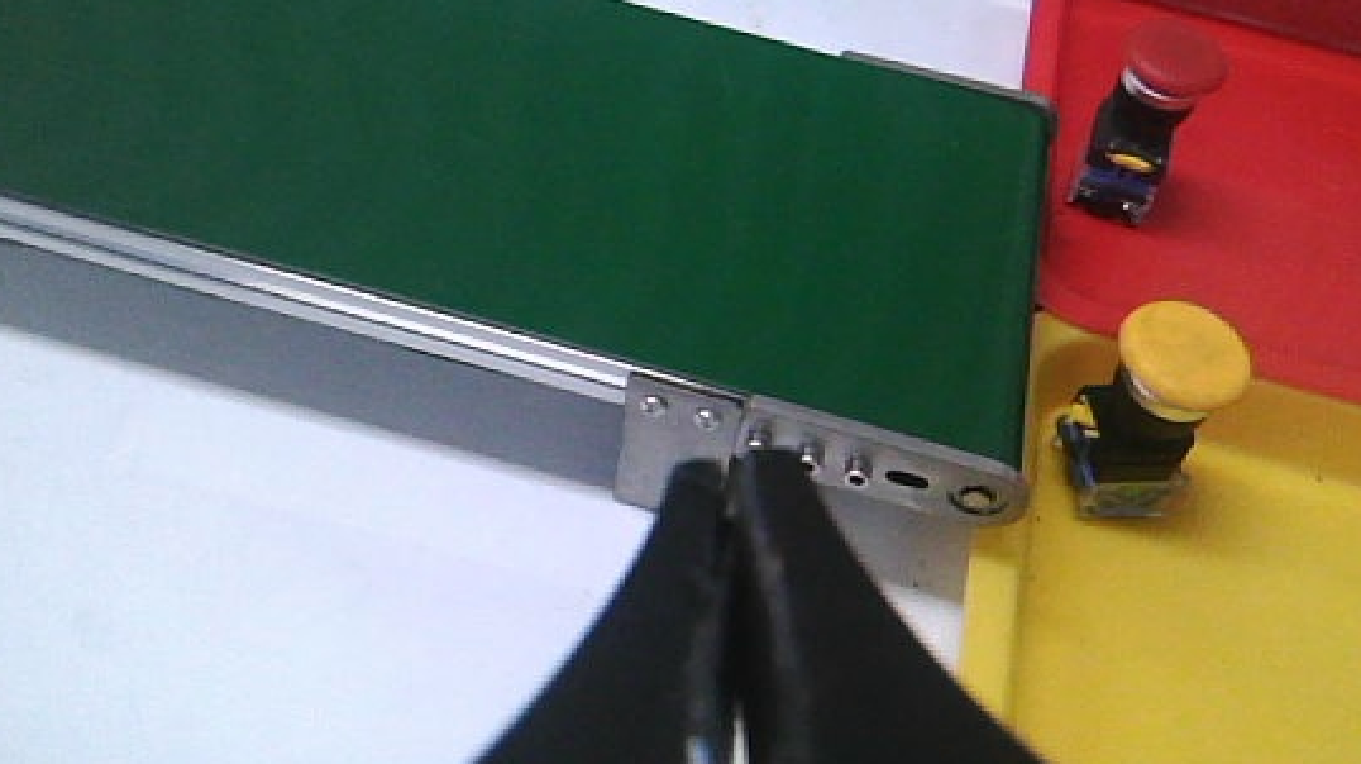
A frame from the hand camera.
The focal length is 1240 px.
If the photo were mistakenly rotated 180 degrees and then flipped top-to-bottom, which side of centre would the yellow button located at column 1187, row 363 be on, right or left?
Left
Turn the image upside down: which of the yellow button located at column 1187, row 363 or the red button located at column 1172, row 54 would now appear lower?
The red button
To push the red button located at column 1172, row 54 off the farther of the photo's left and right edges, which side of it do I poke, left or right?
Right
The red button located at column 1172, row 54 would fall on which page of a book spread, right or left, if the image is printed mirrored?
Left
